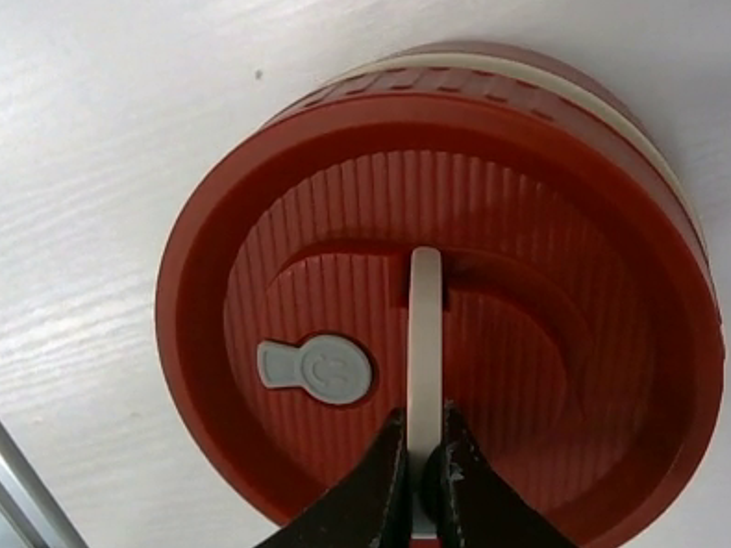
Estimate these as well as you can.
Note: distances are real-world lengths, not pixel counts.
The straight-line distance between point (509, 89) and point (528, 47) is 60 mm.
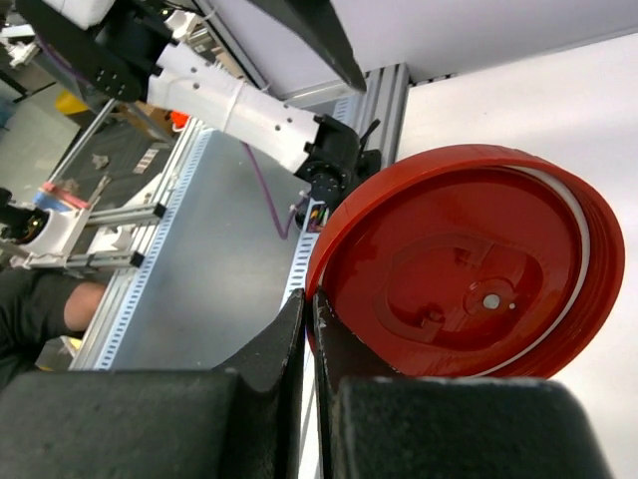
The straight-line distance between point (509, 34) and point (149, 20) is 541 mm.
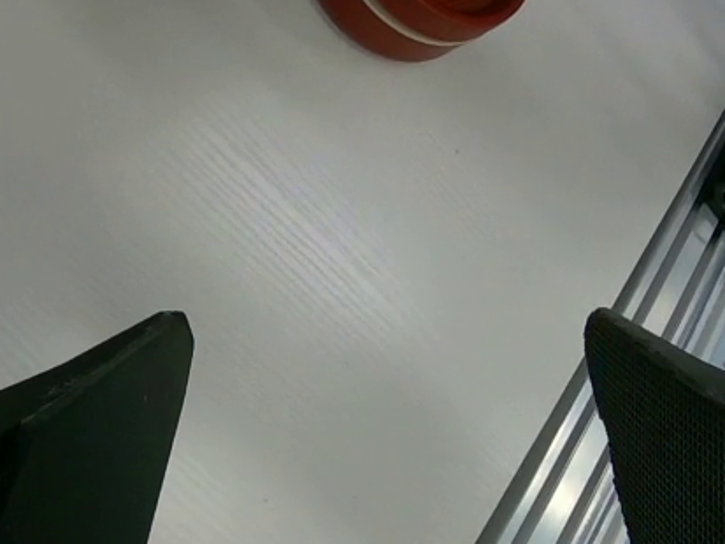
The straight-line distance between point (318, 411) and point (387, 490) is 59 mm.
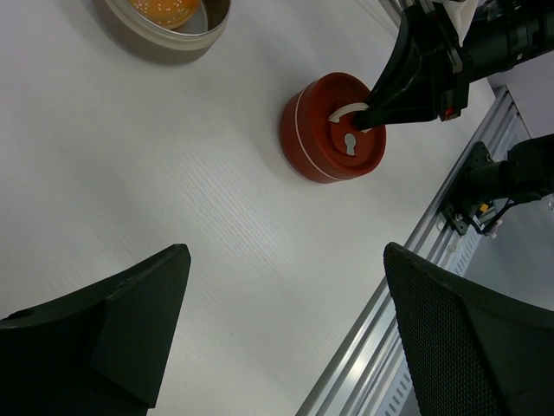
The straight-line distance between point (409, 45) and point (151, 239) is 278 mm.
